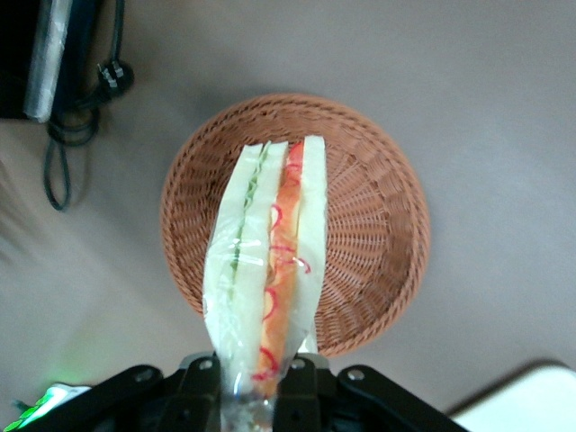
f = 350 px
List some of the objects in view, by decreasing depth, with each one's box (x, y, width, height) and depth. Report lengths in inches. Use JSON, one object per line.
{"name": "black power cable", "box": [43, 0, 91, 211], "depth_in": 18.0}
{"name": "brown wicker basket", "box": [161, 94, 268, 262], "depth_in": 15.4}
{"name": "black electronic device", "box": [0, 0, 134, 211], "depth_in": 13.0}

